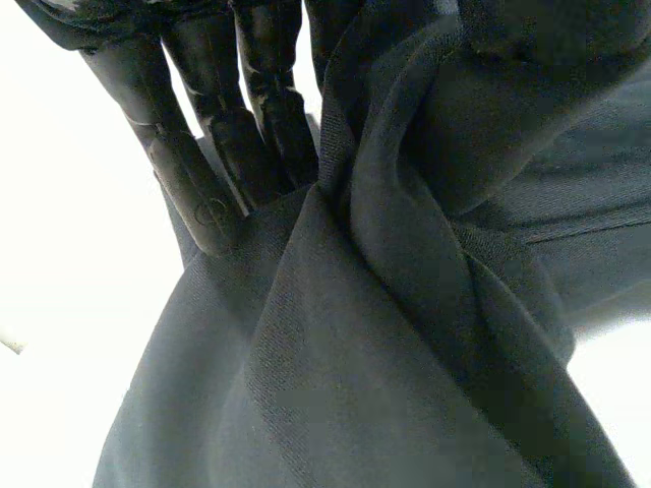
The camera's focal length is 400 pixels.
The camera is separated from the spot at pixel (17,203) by 587 mm.
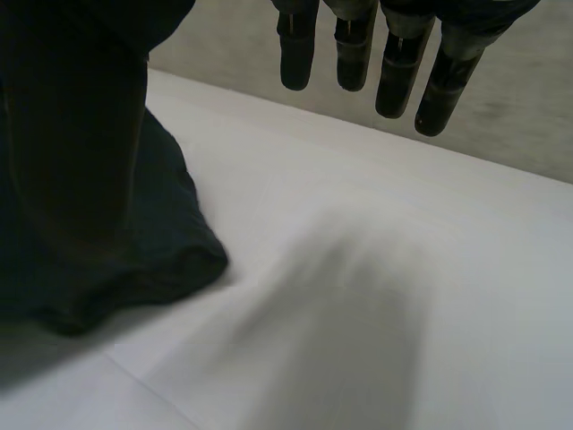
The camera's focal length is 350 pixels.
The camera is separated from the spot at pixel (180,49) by 754 mm.
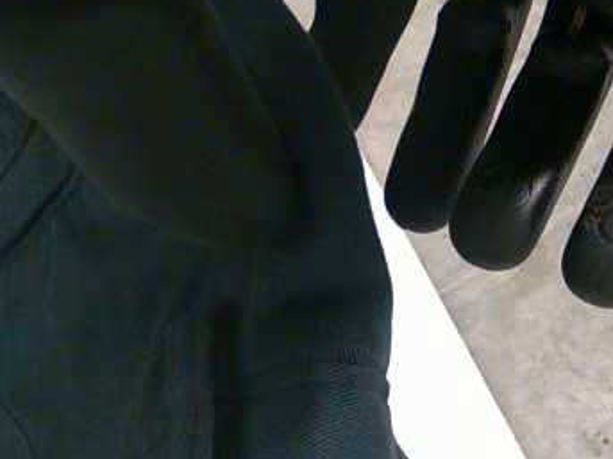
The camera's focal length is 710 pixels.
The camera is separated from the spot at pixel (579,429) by 637 mm.
